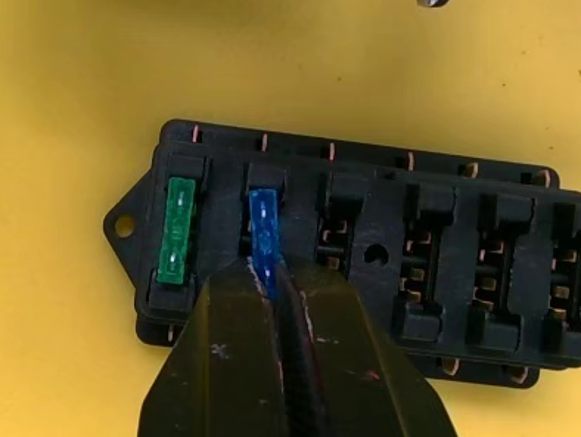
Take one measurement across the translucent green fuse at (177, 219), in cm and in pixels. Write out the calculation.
Real size ≈ 2.0 cm
Edge pixels: (170, 284), (183, 177)
Size in the image = √((183 - 170)² + (284 - 177)²) = 108 px
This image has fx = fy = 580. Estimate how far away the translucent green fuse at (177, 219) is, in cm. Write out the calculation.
Depth = focal length × real size / size in the image = 580 × 2.0 / 108 = 10.7 cm
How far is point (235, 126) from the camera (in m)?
0.13
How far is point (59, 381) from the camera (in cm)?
13.3
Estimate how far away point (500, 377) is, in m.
0.13
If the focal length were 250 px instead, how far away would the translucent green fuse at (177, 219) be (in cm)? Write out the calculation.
Depth = focal length × real size / size in the image = 250 × 2.0 / 108 = 4.6 cm
